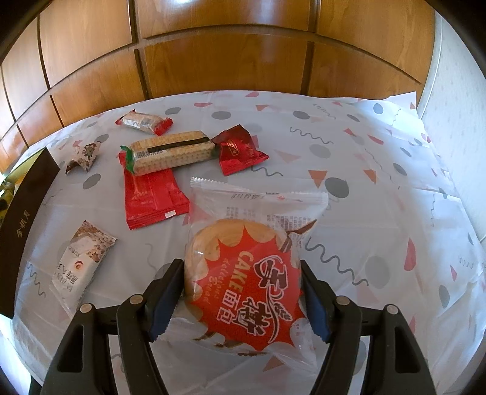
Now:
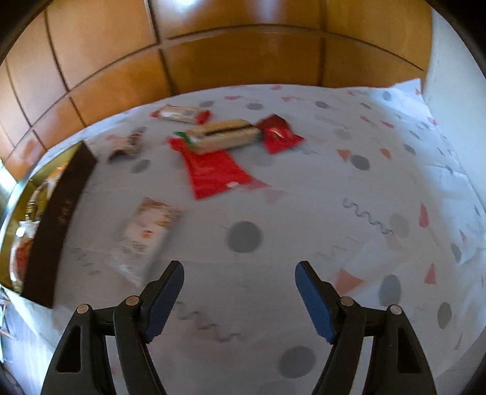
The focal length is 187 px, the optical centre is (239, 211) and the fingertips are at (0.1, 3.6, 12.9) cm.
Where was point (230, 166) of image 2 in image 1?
[171, 190]
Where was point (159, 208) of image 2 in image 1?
[93, 236]
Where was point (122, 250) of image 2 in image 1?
[59, 278]
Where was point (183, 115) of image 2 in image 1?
[142, 123]
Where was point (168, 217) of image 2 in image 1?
[99, 248]
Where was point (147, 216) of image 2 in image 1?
[81, 244]
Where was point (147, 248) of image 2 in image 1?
[77, 280]
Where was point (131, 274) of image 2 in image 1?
[65, 305]
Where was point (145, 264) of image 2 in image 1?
[75, 297]
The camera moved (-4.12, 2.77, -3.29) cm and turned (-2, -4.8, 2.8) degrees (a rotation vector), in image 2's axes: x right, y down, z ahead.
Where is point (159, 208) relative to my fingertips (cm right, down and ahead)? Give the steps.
Same point in image 1: (93, 236)
Lens distortion: too large to triangulate
Depth by eye ≈ 17.7 cm
Right of the camera ≈ -8.1 cm
Down from the camera ≈ -0.3 cm
Offset = (right, down, depth) − fingertips = (-8.1, -0.3, 17.7) − (0.1, 3.6, 12.9) = (-8.2, -3.9, 4.8) cm
If I closed now, would that point be between the fingertips? no
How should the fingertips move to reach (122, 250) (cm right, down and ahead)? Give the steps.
Same point in image 1: (59, 278)
Lens distortion: too large to triangulate
Depth by eye ≈ 14.8 cm
Right of the camera ≈ -10.9 cm
Down from the camera ≈ 3.6 cm
Offset = (right, down, depth) − fingertips = (-10.9, 3.6, 14.8) − (0.1, 3.6, 12.9) = (-11.0, 0.0, 1.9) cm
If I closed now, would that point be between the fingertips? no
